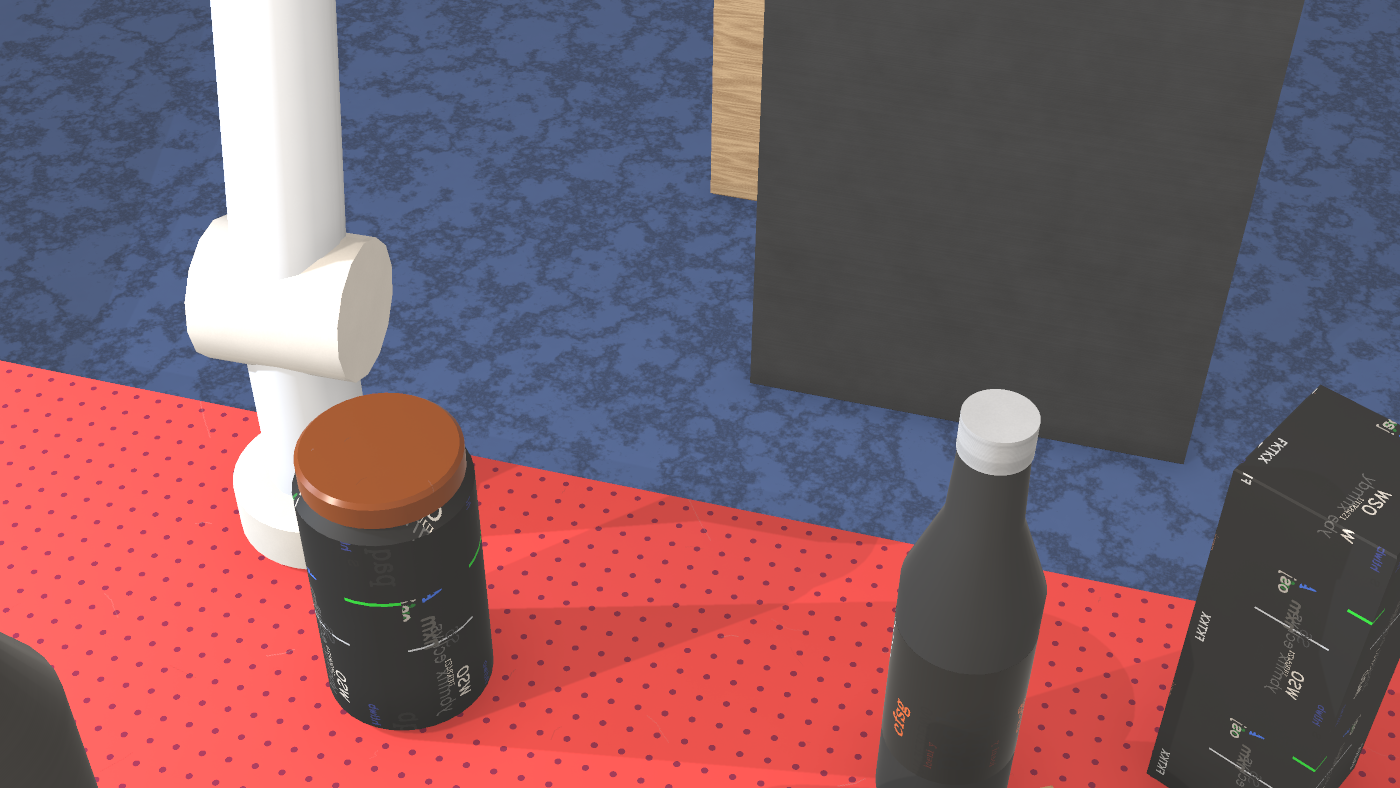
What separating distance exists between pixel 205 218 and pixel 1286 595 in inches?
83.62

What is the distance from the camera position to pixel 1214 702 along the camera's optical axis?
79.6 cm

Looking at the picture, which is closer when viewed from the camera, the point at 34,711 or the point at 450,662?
the point at 34,711

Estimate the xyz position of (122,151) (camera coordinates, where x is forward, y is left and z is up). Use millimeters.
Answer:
(2732, 857, 360)

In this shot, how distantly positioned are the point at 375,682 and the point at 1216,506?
61.87 inches

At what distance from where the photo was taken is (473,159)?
8.945 ft

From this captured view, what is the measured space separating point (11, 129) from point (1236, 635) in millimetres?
2421

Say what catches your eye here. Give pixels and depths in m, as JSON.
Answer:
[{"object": "box", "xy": [1292, 610], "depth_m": 0.736}]

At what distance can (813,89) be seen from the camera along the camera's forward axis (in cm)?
204.4

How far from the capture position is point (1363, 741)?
2.749 ft

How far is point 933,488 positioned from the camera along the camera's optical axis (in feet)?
7.30

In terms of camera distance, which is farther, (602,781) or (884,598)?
(884,598)

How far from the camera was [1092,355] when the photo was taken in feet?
7.17

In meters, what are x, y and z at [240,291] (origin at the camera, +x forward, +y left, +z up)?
(0.844, 0.211, 0.047)

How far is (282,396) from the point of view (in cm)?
88.3

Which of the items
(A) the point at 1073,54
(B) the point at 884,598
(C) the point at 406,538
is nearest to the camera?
(C) the point at 406,538

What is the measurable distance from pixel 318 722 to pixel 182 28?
234.4 cm

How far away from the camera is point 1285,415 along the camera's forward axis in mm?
2330
